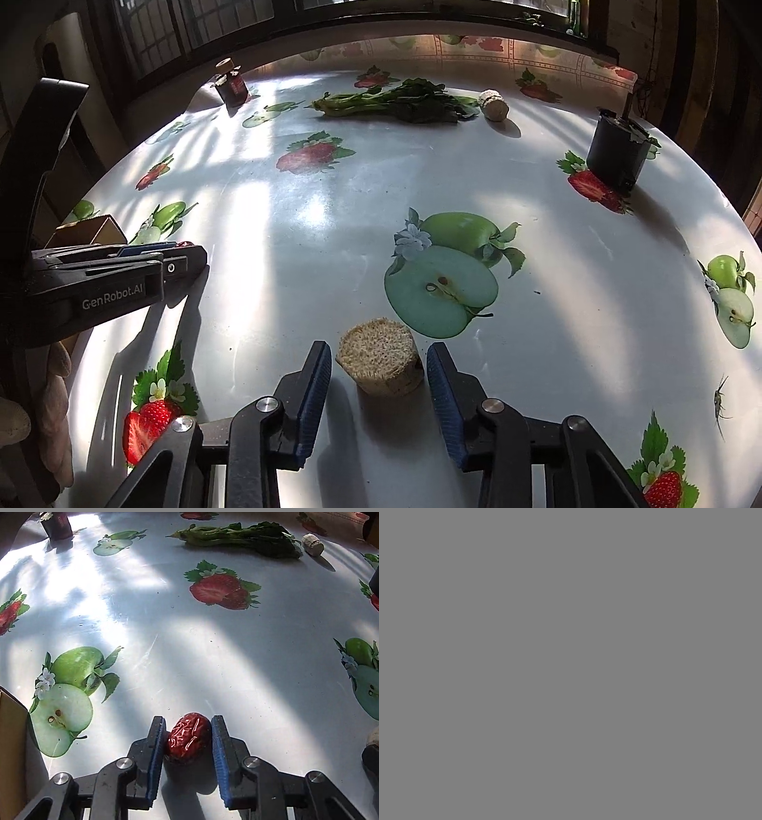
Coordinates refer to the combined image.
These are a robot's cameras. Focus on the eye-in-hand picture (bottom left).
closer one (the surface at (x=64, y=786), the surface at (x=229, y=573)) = the surface at (x=64, y=786)
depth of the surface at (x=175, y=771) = 11.4 centimetres
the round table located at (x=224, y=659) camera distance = 15.7 centimetres
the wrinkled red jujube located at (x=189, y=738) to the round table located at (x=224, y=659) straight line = 7.1 centimetres
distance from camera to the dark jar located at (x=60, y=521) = 30.0 centimetres
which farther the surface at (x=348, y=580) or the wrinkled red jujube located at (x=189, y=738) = the surface at (x=348, y=580)
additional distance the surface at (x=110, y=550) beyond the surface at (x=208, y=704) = 11.9 centimetres
